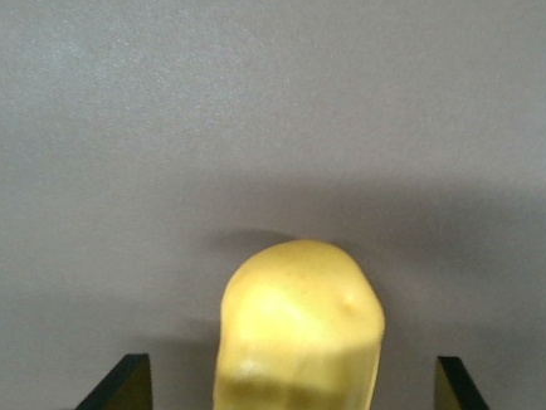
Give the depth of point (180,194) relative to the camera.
18.1 cm from the camera.
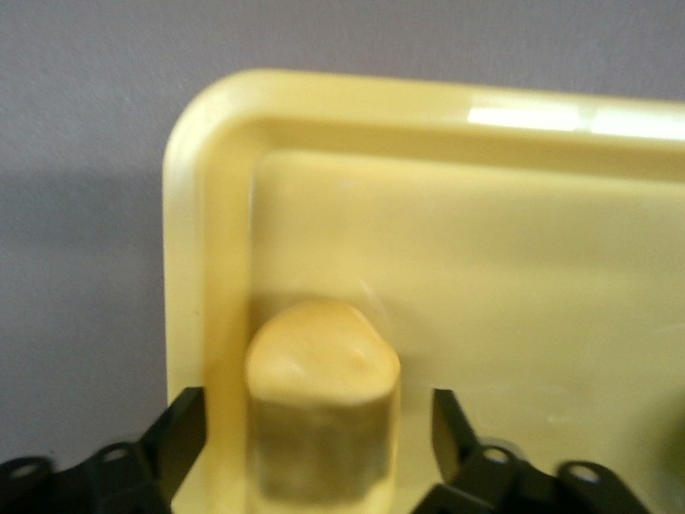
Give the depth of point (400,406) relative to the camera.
19.0 cm from the camera.
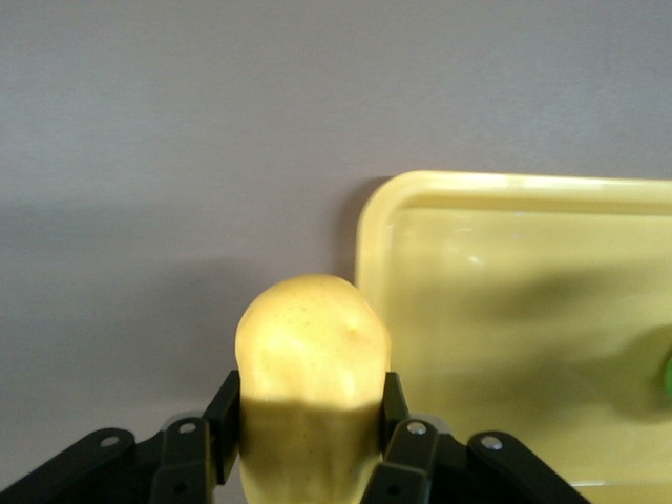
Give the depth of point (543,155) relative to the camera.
26.4 cm from the camera.
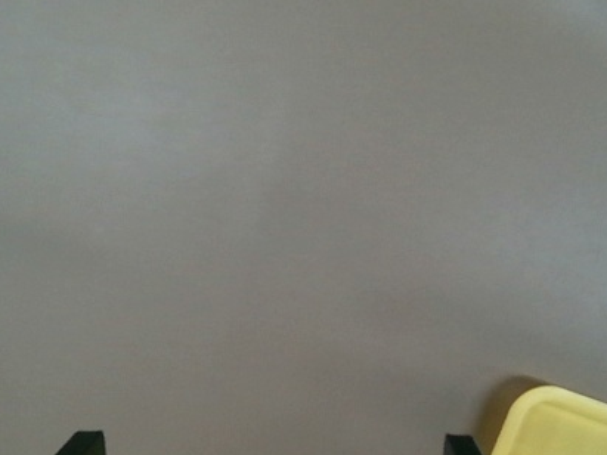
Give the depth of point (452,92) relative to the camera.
52.9 cm from the camera.
